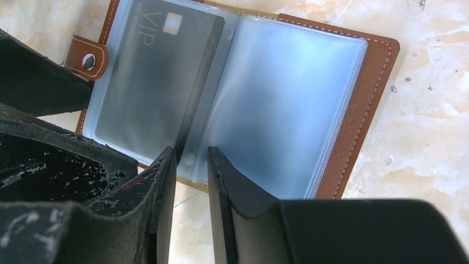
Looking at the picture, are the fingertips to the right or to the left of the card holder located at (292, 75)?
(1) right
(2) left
2
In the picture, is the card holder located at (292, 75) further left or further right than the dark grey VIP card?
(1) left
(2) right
2
